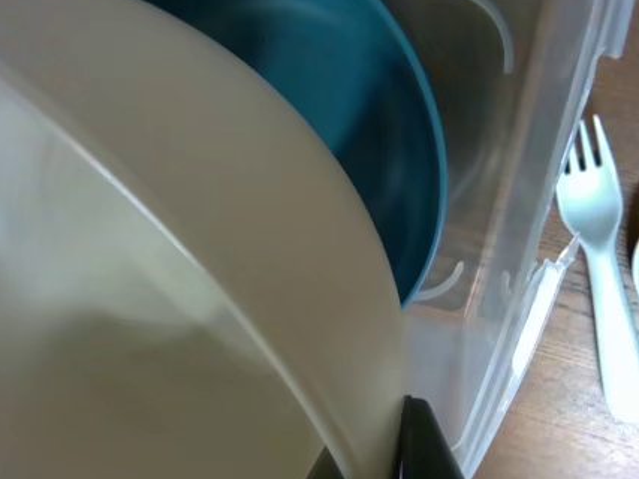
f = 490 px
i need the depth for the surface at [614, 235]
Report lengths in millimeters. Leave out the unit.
197
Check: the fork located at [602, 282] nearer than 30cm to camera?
Yes.
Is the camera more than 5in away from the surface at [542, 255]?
Yes.
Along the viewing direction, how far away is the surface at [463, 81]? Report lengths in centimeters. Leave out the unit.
20.2
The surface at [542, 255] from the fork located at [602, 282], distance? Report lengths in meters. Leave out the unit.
0.029
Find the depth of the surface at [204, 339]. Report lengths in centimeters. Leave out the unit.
15.5
